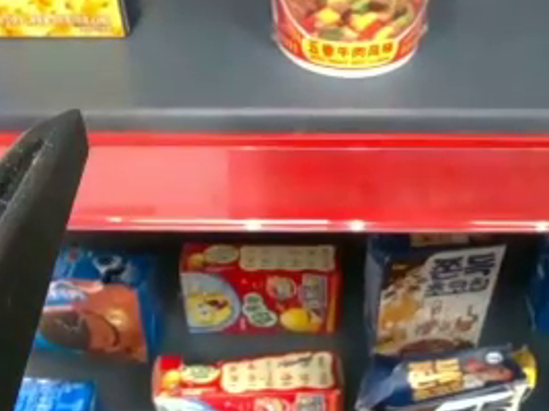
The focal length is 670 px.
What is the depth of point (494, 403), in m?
0.468
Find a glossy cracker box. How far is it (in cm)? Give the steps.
Position in the image: (260, 288)
Opposite edges: (181, 287), (340, 287)
Apparent size = 340 - 181 = 159 px
Actual size ≈ 14.9 cm
Depth = focal length * actual size / apparent size = 670 * 14.9 / 159 = 62.8 cm
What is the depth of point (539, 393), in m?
0.625
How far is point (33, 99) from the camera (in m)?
0.278
